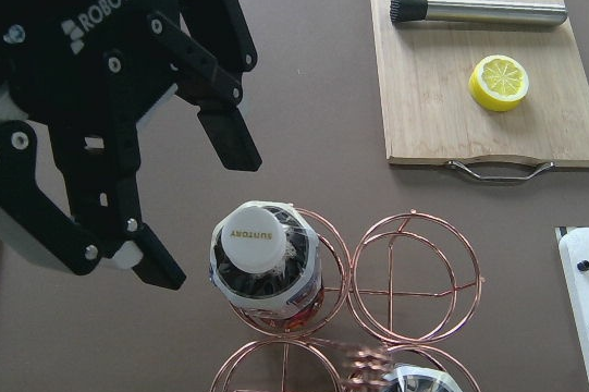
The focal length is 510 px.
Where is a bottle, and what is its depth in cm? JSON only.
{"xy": [265, 248], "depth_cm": 27.9}
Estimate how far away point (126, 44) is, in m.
0.155
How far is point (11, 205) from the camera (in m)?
0.143
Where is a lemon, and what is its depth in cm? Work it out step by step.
Location: (499, 81)
Endpoints: (474, 71), (524, 95)
Size in the image = sqrt((524 - 474)^2 + (95 - 71)^2) = 55 px
Physical size ≈ 5.8 cm
Distance = focal length * physical size / size in the image = 510 * 5.8 / 55 = 53.8 cm
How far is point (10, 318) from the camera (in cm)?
42.7
